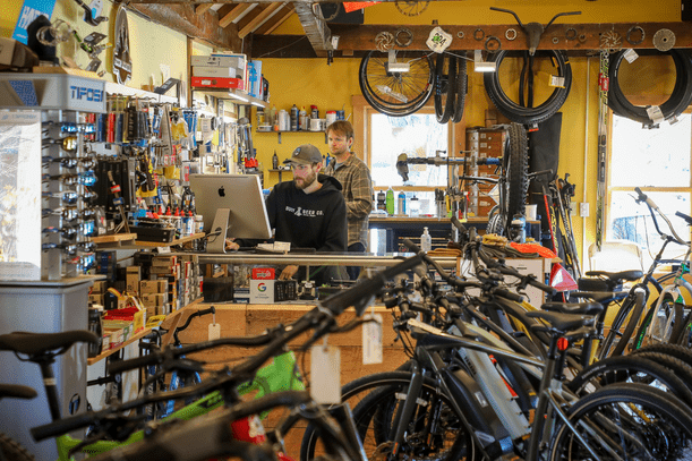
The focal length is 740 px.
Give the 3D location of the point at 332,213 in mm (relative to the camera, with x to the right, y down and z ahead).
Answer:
(-97, -122, 5364)

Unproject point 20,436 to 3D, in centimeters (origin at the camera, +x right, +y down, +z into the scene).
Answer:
(-134, 85, 309)

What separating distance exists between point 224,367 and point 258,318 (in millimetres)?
2574

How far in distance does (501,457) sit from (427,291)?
0.67 metres

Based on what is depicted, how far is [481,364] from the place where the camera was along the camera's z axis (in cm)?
281

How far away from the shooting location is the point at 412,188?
942 centimetres

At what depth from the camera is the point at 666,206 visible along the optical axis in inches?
367

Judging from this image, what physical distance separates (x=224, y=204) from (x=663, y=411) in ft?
10.2

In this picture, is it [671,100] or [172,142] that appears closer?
[172,142]

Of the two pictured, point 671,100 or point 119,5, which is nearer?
point 119,5

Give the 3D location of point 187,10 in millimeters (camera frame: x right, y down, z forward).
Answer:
(-1359, -1885, 6415)

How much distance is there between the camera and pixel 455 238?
621 cm

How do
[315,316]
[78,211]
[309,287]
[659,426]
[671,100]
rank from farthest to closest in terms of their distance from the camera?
[671,100] → [309,287] → [78,211] → [659,426] → [315,316]

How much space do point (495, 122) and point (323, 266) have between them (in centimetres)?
522

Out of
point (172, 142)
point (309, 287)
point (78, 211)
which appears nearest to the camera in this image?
point (78, 211)

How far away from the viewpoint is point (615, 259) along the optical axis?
9.31m

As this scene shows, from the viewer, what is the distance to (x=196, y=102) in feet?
22.7

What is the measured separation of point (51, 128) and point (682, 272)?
465 cm

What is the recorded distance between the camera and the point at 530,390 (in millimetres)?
2954

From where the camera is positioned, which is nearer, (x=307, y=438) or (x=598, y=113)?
(x=307, y=438)

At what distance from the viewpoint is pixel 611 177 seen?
9277 millimetres

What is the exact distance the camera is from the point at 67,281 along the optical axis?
3.11 meters

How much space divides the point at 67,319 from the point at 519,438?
189 centimetres
